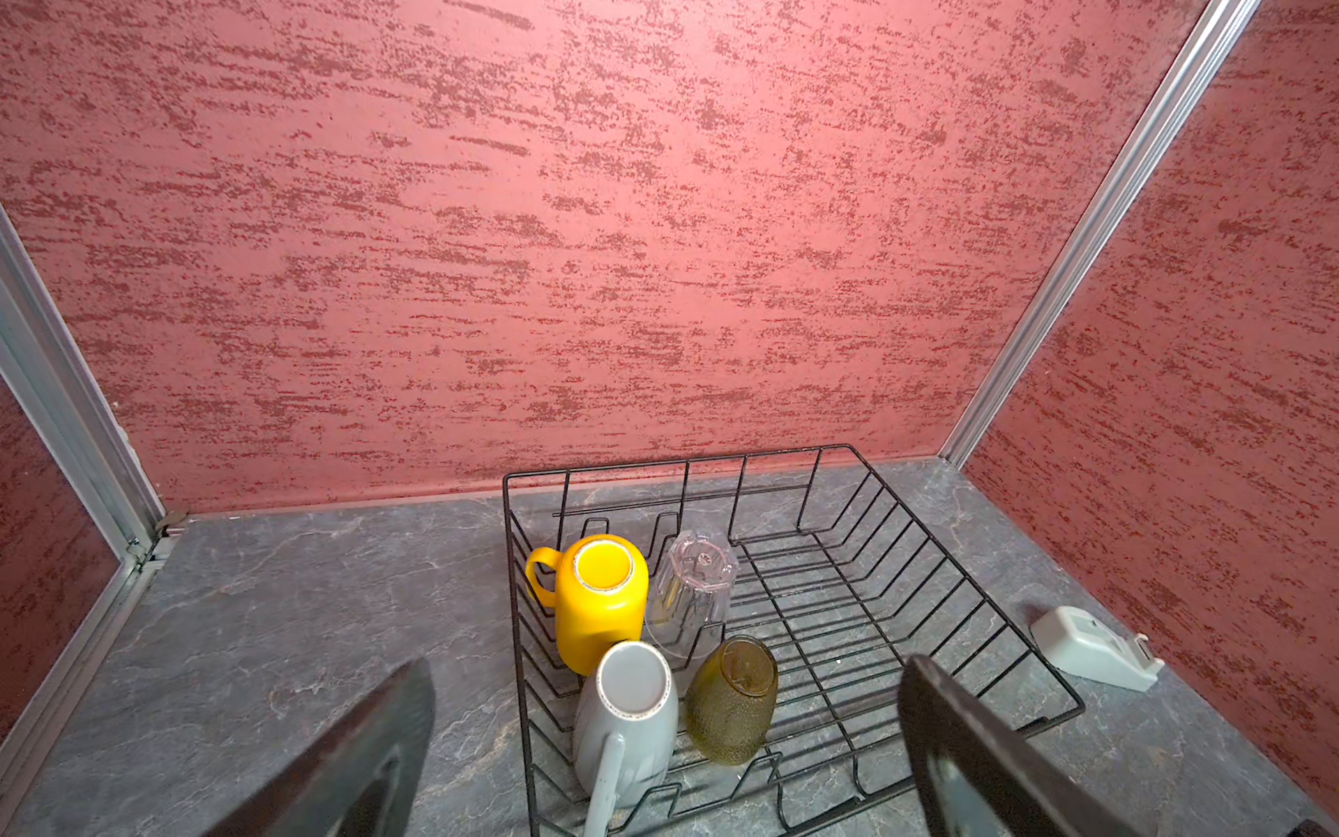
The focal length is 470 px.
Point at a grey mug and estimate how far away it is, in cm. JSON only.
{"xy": [625, 727], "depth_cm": 30.4}
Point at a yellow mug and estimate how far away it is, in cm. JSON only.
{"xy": [597, 600], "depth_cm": 37.6}
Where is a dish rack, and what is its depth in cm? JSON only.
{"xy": [853, 594], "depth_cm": 59.0}
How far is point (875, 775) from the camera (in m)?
0.43
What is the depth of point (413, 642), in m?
0.44
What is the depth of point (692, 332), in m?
0.59
